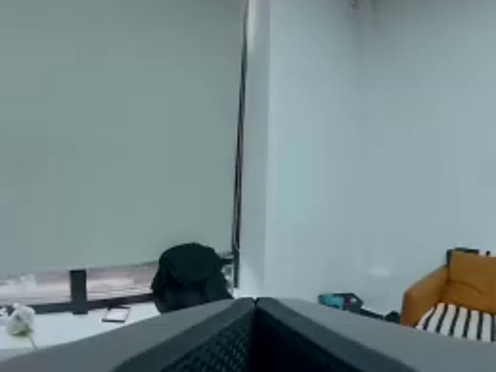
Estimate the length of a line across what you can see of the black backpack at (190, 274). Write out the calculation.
Actual span ≈ 35.1 cm
Edge pixels: (152, 283), (221, 268)
Span in pixels = √((221 − 152)² + (283 − 268)²) = 71 px
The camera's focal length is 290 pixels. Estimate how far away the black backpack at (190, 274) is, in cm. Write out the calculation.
Distance from the camera = focal length × actual span / span in pixels = 290 × 35.1 / 71 = 143.4 cm
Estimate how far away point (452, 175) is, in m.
1.65
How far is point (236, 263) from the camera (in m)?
1.71
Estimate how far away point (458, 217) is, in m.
1.60
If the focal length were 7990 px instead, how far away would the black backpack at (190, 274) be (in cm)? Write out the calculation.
Distance from the camera = focal length × actual span / span in pixels = 7990 × 35.1 / 71 = 3950.0 cm
